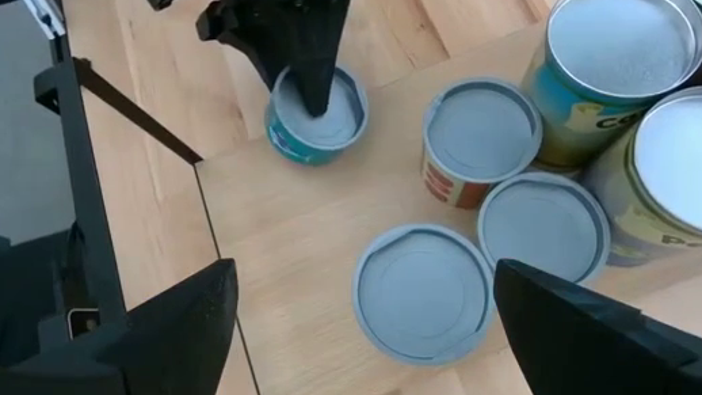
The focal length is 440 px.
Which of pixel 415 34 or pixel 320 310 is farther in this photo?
pixel 415 34

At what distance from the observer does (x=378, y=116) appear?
0.33 metres

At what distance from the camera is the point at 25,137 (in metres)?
1.23

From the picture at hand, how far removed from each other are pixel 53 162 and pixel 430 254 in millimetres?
1316

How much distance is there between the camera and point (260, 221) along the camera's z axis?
309mm

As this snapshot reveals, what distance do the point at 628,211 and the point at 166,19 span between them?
1.427 feet

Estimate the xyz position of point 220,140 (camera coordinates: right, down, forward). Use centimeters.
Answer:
(-11.6, -5.0, 38.5)

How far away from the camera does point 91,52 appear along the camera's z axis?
1.451 ft

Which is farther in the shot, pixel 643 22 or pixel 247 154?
pixel 247 154

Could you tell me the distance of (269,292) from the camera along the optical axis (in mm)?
293

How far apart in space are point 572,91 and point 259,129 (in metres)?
0.25

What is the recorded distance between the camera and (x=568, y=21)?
22.5 centimetres

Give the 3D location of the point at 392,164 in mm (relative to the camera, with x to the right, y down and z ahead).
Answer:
(29, -23, 313)

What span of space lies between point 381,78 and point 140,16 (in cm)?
26.8

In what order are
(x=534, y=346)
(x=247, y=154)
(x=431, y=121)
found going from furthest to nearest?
(x=247, y=154) > (x=431, y=121) > (x=534, y=346)

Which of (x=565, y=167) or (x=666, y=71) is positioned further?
(x=565, y=167)

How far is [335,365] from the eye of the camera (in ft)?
0.90

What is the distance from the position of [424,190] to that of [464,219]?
0.106 ft

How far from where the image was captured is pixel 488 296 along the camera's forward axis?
7.97 inches

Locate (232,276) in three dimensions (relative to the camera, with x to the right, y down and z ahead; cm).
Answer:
(-2.7, 1.8, 9.9)

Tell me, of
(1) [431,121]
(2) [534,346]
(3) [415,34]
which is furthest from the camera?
(3) [415,34]

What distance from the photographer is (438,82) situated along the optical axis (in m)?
0.33

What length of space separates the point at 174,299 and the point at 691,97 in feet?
0.77
